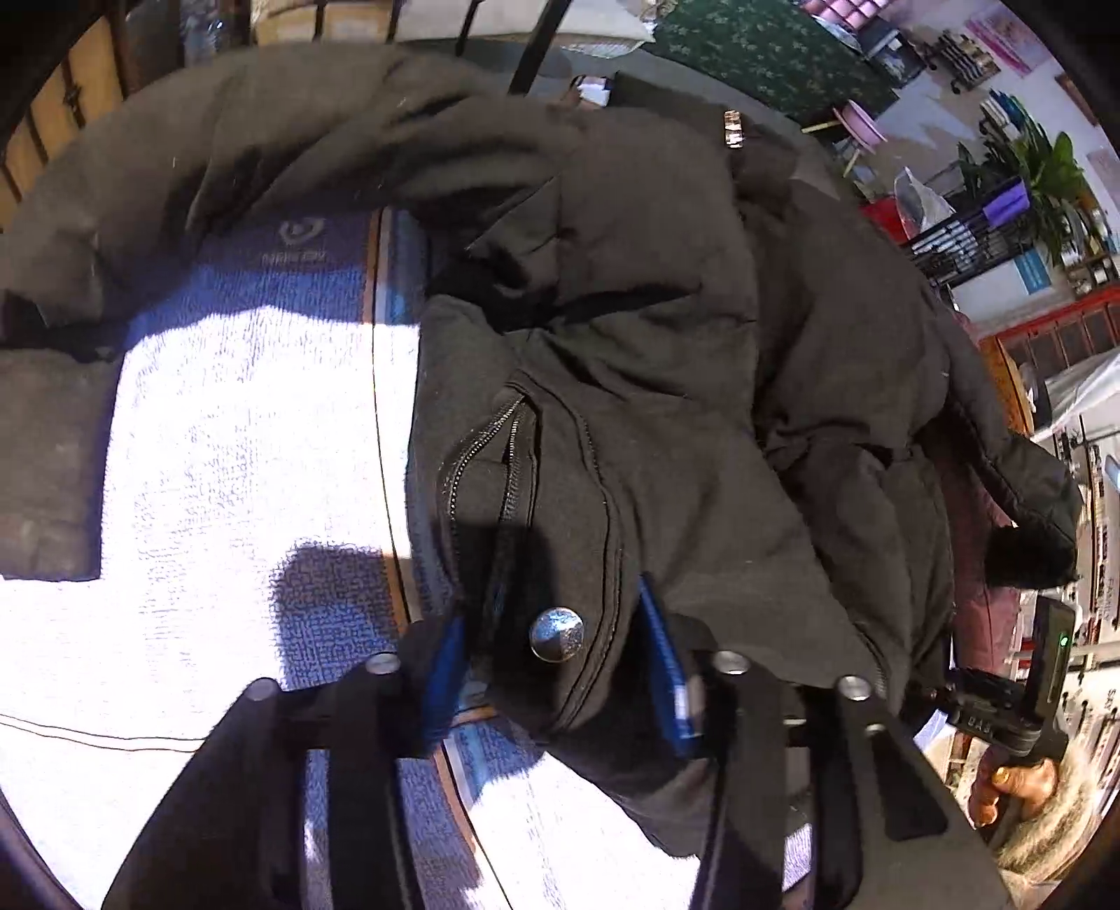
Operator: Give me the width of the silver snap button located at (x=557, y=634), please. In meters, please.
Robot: around 0.013 m
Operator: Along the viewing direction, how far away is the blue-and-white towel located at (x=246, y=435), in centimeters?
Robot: around 14.8 cm
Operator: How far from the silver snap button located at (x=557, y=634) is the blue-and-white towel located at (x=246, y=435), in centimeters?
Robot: around 15.3 cm
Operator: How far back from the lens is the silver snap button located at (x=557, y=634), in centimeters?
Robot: around 9.3 cm
